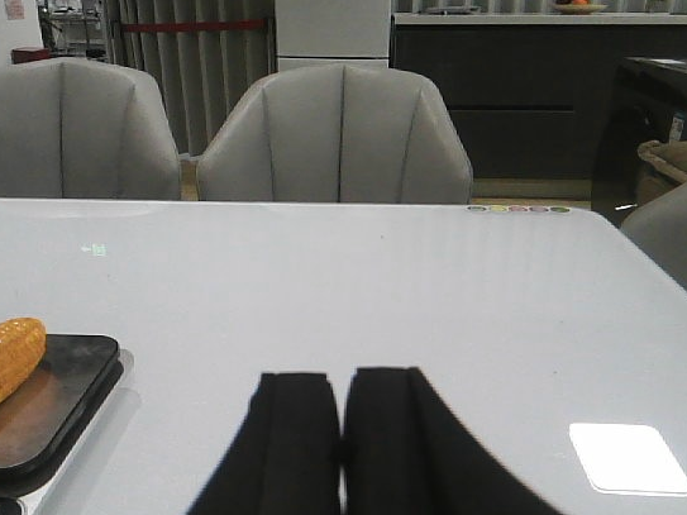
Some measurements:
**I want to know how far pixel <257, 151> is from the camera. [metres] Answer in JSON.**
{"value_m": 1.148}

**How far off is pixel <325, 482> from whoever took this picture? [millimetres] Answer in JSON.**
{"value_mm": 86}

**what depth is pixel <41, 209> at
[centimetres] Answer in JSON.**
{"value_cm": 85.8}

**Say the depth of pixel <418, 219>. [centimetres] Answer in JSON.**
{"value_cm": 83.8}

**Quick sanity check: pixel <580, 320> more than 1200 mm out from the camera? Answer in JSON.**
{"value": false}

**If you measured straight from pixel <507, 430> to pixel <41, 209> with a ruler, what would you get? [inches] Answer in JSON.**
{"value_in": 27.8}

